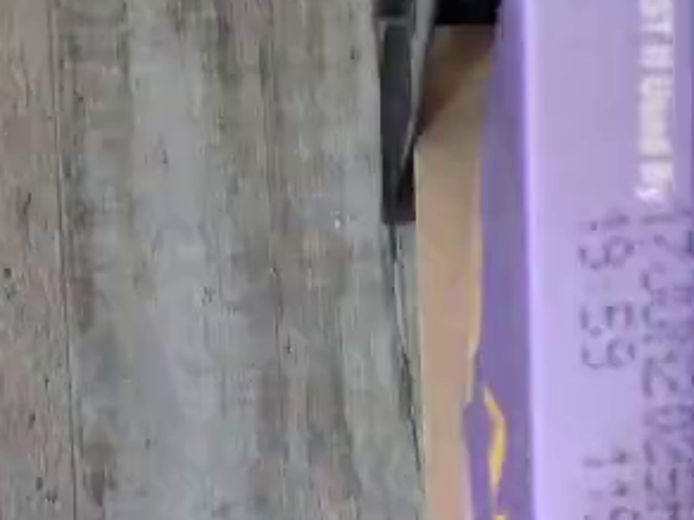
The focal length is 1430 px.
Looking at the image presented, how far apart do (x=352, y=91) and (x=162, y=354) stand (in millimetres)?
87

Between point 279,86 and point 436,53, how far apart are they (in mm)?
81

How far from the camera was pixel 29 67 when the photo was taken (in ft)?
1.270

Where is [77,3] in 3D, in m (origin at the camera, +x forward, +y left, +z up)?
(0.389, 0.071, 0.067)

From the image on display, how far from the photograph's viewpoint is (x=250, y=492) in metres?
0.375

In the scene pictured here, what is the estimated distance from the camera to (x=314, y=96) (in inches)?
15.25

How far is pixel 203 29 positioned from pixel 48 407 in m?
0.108

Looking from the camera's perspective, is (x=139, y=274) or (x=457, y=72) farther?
(x=139, y=274)

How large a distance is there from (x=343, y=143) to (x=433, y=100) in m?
0.076

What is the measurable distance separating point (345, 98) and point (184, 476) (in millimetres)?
109

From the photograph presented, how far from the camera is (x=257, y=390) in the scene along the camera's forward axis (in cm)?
37.8

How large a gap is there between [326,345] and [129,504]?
0.219 feet

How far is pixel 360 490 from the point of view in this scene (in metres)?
0.375

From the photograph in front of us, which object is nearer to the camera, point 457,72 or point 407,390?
point 457,72

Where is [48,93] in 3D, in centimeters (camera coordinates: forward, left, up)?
(38.6, 7.8, 4.3)

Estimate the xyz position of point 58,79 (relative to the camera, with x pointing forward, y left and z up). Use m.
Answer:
(0.387, 0.076, 0.047)

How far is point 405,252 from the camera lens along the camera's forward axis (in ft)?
1.257

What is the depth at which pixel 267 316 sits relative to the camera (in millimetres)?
380

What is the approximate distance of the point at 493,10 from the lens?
30.7cm

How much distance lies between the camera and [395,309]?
381 millimetres
